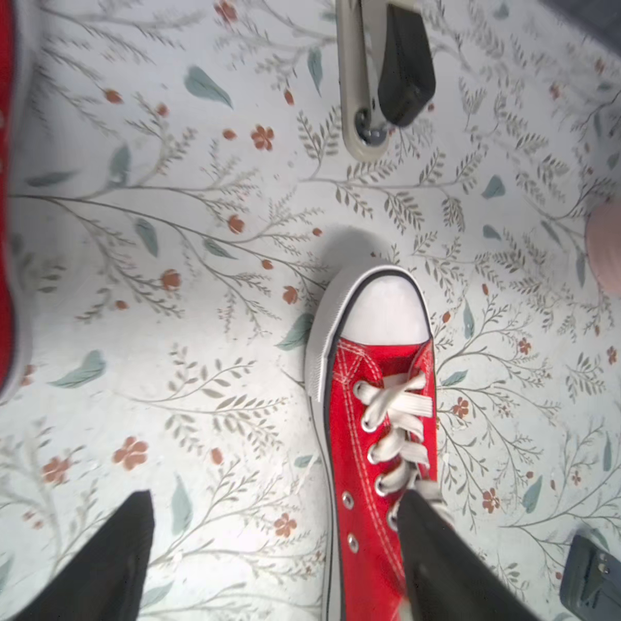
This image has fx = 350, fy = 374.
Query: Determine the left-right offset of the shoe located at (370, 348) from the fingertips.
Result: 5.7 cm to the right.
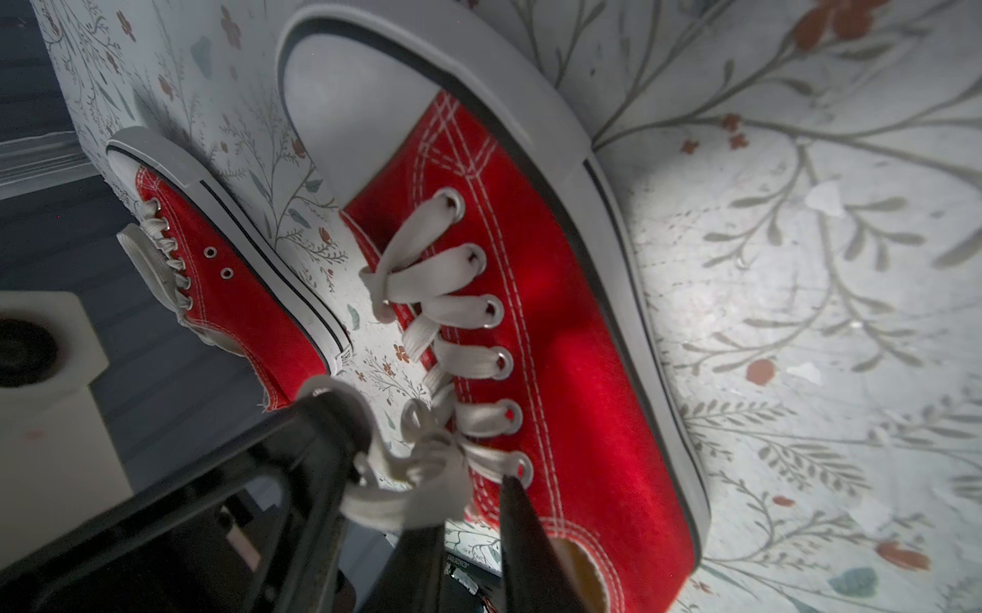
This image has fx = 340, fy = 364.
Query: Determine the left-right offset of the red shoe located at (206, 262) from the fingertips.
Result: 20.4 cm to the left.
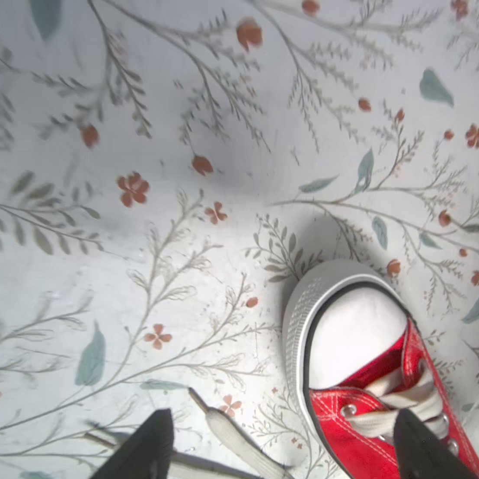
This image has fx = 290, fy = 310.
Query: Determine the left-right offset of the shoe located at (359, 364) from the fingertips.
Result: 4.4 cm to the right.
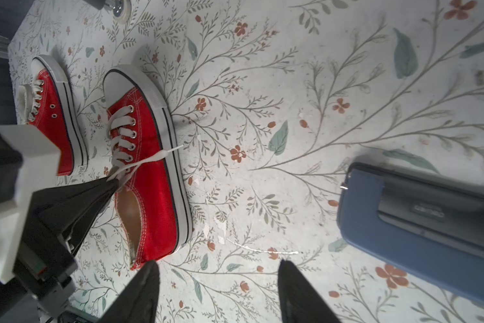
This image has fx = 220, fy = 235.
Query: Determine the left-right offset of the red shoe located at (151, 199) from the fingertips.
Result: 8.5 cm to the left.
